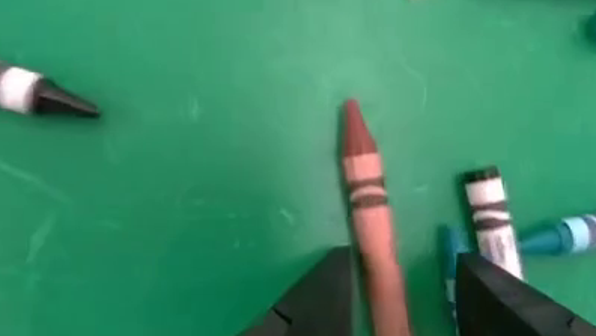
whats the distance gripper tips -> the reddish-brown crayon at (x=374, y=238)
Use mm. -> 12
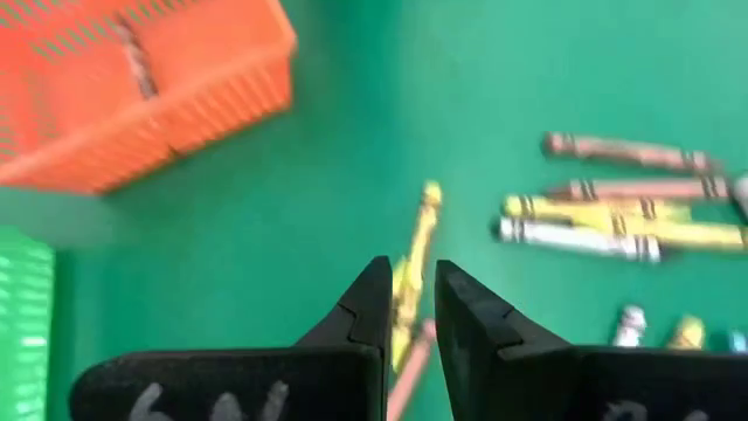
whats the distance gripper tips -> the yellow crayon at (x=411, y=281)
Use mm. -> 80
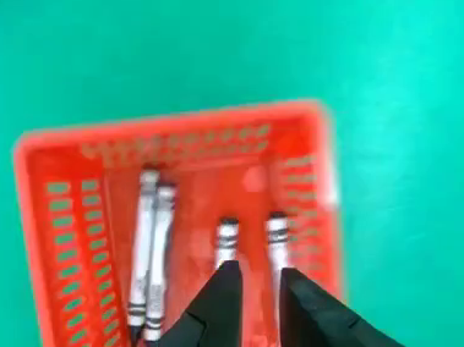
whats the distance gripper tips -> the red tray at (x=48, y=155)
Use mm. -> 99
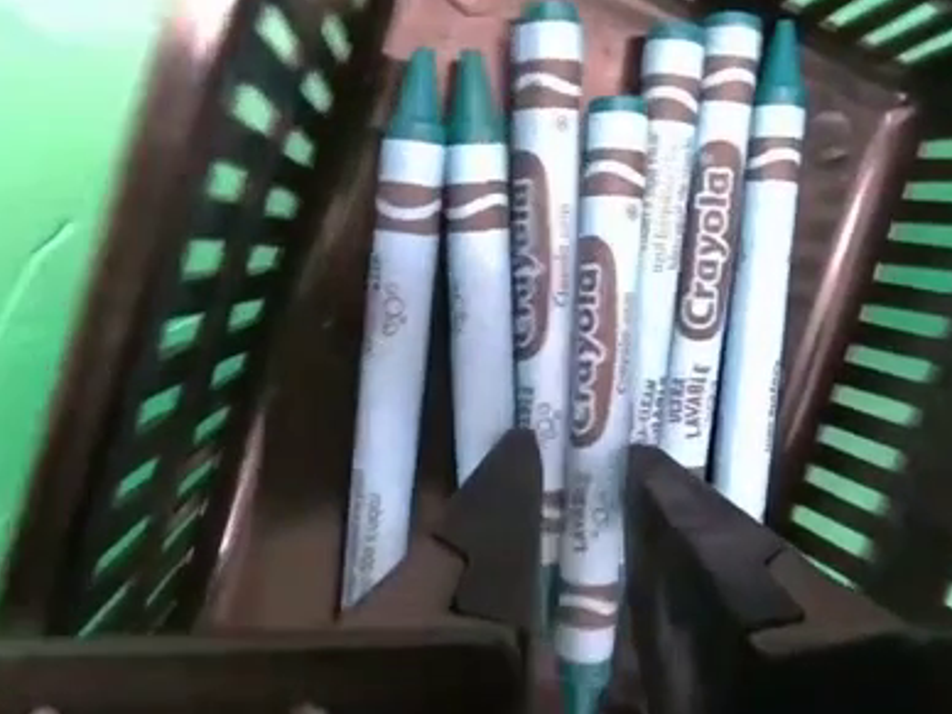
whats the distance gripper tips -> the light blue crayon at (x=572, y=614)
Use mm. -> 19
